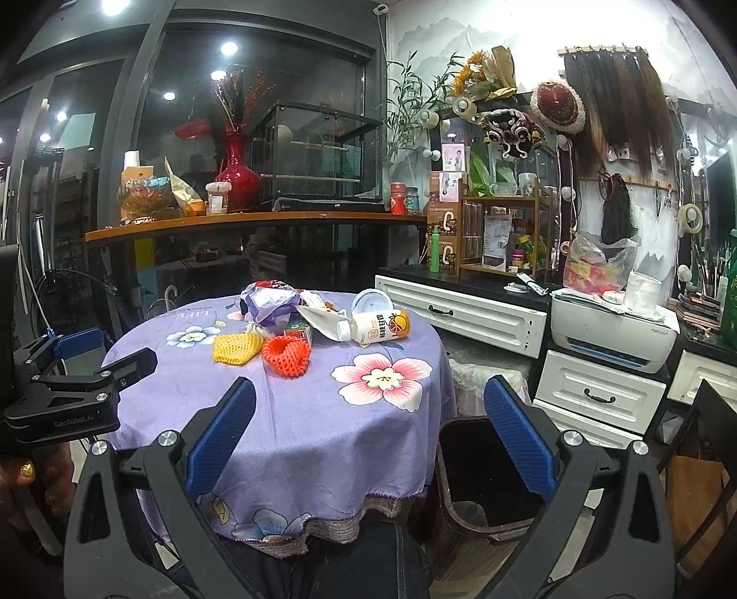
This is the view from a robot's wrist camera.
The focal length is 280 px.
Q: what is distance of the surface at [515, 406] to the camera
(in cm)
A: 8.7
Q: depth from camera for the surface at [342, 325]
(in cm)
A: 53.4
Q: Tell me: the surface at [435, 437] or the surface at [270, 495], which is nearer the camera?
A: surface at [270, 495]
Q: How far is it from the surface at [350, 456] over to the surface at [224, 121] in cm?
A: 143.3
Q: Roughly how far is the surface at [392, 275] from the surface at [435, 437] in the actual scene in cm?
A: 87.8
